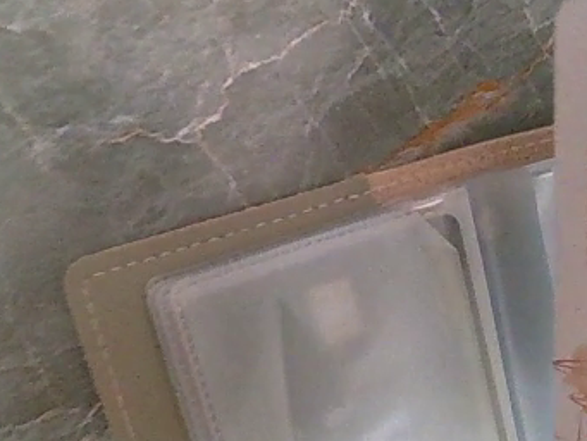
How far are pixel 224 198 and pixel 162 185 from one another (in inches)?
0.46

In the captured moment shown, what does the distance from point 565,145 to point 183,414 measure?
0.082 m

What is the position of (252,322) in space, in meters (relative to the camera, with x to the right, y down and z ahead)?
(-0.008, 0.020, 0.129)

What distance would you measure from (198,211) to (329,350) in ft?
0.124

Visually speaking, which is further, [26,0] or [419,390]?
[419,390]

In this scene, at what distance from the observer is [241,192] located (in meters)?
0.126

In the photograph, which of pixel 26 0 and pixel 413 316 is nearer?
pixel 26 0

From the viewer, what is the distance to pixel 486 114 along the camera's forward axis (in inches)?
5.43

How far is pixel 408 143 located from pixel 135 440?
7.8cm

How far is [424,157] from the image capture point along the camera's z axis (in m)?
0.136

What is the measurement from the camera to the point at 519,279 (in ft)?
0.471

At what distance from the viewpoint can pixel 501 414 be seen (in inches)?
5.74

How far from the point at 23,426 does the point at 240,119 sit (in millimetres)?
69

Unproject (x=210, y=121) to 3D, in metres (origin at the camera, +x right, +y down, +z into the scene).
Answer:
(-0.015, -0.018, 0.123)

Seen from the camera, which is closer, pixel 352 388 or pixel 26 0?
pixel 26 0

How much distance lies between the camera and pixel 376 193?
0.132 metres

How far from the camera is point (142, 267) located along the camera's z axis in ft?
0.399

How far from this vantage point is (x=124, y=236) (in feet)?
0.398

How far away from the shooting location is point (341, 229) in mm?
131

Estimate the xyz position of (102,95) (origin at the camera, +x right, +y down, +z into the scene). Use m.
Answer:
(-0.033, -0.022, 0.118)

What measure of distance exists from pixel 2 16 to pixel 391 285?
85 millimetres
